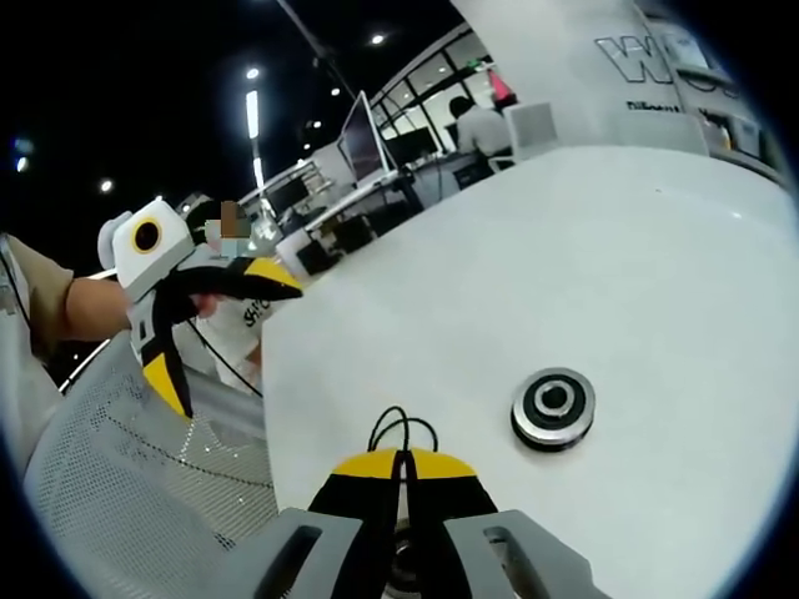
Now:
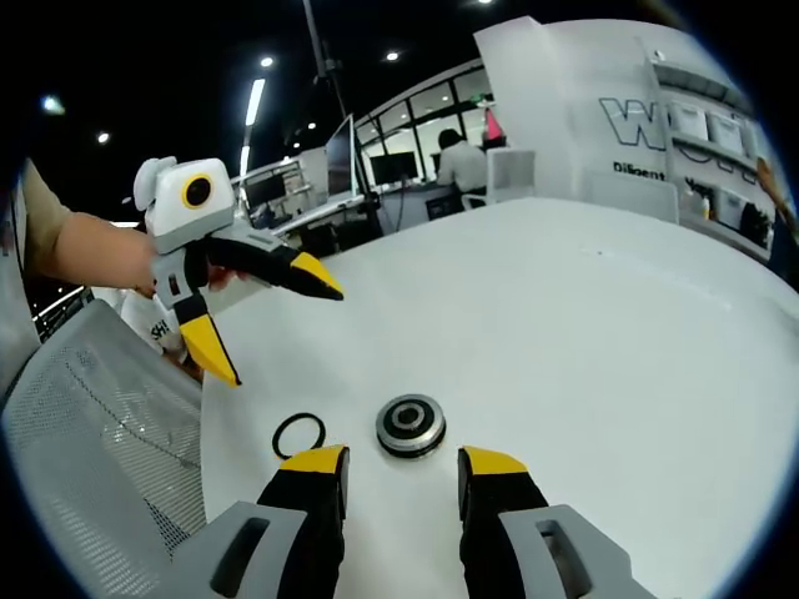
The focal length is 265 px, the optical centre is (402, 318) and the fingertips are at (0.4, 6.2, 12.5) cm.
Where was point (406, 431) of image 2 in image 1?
[552, 417]
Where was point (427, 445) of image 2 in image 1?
[577, 436]
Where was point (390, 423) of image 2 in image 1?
[532, 408]
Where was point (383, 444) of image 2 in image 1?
[521, 435]
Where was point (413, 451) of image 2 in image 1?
[560, 444]
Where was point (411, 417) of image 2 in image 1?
[558, 399]
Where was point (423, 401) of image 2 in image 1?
[570, 377]
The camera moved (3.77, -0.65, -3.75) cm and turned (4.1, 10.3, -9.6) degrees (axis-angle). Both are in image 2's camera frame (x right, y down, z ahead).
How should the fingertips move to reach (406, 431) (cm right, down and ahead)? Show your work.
In image 1: (552, 417)
Lens distortion: too large to triangulate
Depth by eye ≈ 14.3 cm
Right of the camera ≈ 0.2 cm
Down from the camera ≈ 6.5 cm
From the fingertips = (right, down, depth) − fingertips = (0.2, 6.5, 14.3) − (0.4, 6.2, 12.5) = (-0.2, 0.3, 1.8) cm
Is that point where the fingertips would close? no
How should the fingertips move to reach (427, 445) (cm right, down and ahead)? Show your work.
In image 1: (577, 436)
Lens distortion: too large to triangulate
Depth by eye ≈ 13.8 cm
Right of the camera ≈ 1.4 cm
Down from the camera ≈ 7.3 cm
From the fingertips = (right, down, depth) − fingertips = (1.4, 7.3, 13.8) − (0.4, 6.2, 12.5) = (1.0, 1.1, 1.3) cm
Is that point where the fingertips would close? maybe
